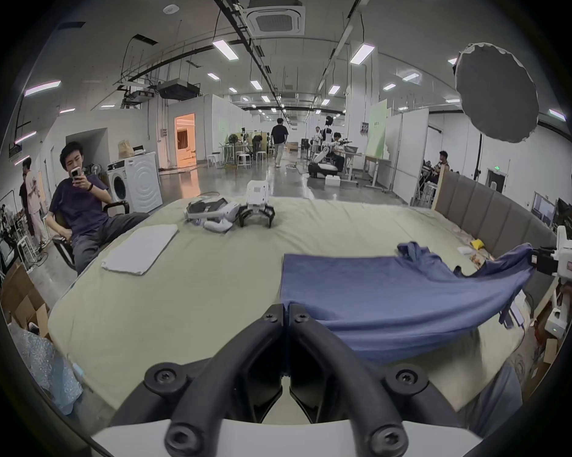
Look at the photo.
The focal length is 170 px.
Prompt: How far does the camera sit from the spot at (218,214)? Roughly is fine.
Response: It's roughly 67 centimeters from the lens.

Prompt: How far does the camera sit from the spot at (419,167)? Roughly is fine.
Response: It's roughly 214 centimeters from the lens.

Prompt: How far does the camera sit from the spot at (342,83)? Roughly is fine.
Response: It's roughly 472 centimeters from the lens.

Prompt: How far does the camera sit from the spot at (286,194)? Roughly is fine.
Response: It's roughly 288 centimeters from the lens.

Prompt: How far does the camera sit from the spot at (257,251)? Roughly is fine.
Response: It's roughly 56 centimeters from the lens.

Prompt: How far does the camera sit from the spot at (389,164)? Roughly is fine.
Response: It's roughly 328 centimeters from the lens.

